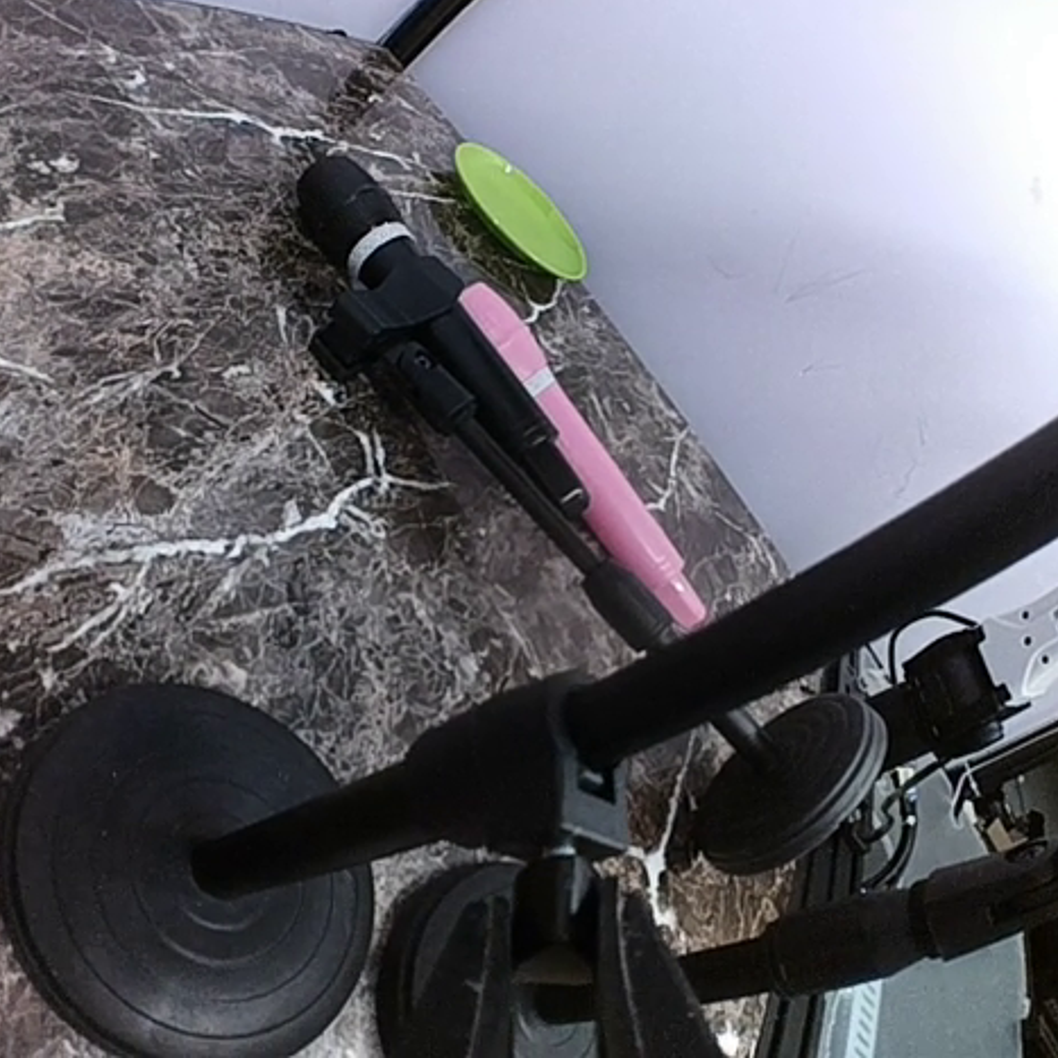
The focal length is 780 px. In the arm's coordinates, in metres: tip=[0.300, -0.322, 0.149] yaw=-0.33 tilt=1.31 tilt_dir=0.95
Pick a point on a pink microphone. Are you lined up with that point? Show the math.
Pink microphone: pixel (617, 515)
Going straight down, the gripper lands at: (554, 929)
Gap right in the picture ≈ 0.179 m
Gap up in the picture ≈ 0.276 m
Picture right, in the arm's axes = (cos(yaw), sin(yaw)) = (cos(-0.33), sin(-0.33)) = (0.946, -0.324)
Picture up, in the arm's axes = (-sin(yaw), cos(yaw)) = (0.324, 0.946)
Move = gap right * picture right + gap up * picture up = 0.179 * (0.946, -0.324) + 0.276 * (0.324, 0.946) = (0.259, 0.203) m
Target = tip + move = (0.300, -0.322) + (0.259, 0.203) = (0.559, -0.119) m
Distance to move = sqrt(0.259^2 + 0.203^2) = 0.329 m
Lined up (within 0.02 m)? 0.329 >= 0.02, so no
